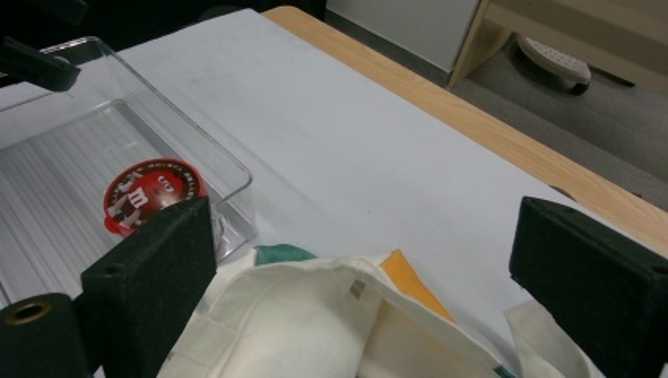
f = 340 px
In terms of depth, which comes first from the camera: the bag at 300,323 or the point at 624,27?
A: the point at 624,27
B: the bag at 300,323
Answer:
B
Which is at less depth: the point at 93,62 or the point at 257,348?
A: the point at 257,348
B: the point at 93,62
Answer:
A
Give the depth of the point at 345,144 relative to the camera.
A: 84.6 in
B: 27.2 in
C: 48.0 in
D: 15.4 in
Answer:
D
